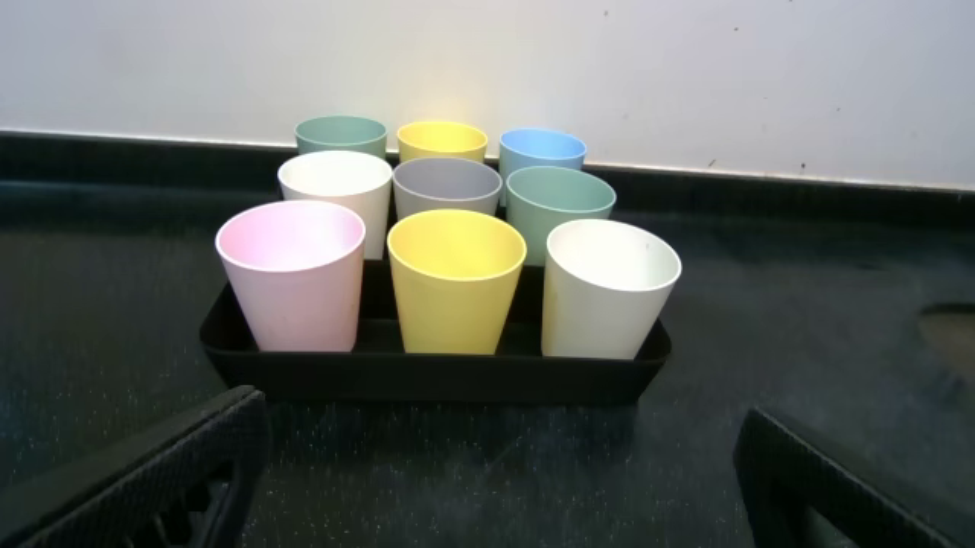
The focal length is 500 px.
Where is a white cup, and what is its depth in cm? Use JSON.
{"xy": [611, 264], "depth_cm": 30.7}
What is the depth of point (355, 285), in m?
0.273
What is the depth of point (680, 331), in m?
0.366
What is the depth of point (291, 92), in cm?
43.4
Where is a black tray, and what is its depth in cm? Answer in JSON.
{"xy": [381, 373], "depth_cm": 26.6}
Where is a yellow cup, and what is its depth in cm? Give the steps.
Pixel: (459, 250)
Endpoints: (457, 210), (457, 352)
Span in the image = 352 − 210 = 142 px
Actual span ≈ 8.4 cm
Depth = focal length × actual span / span in the image = 500 × 8.4 / 142 = 29.6 cm
